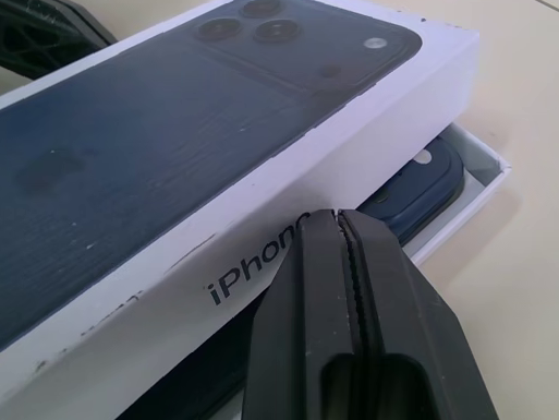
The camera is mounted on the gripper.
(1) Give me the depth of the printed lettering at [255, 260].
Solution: About 9.1 centimeters.
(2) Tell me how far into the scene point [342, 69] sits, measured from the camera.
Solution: Approximately 11.2 centimeters.
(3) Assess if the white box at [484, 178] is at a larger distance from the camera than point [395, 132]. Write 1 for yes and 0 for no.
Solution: 1
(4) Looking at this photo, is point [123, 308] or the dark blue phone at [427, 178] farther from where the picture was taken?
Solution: The dark blue phone at [427, 178] lies farther out.
